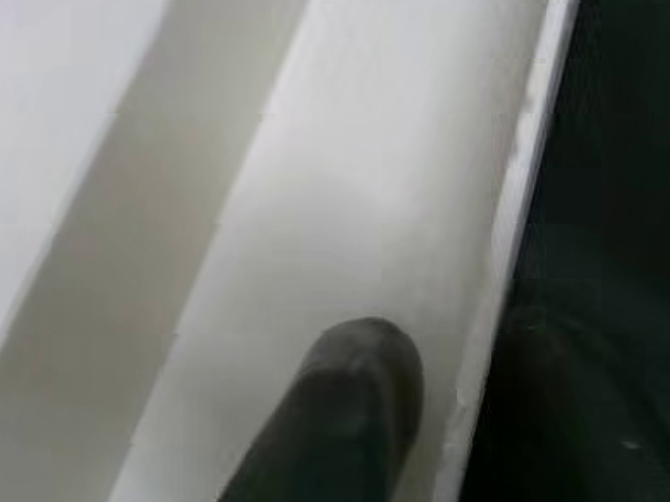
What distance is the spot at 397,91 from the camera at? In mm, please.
148 mm.
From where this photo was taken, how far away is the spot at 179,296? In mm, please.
It's 139 mm away.
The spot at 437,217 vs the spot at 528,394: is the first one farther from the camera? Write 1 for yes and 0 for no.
1
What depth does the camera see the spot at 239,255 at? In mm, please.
It's 145 mm away.
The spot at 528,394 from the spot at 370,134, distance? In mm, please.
Best guess: 86 mm.
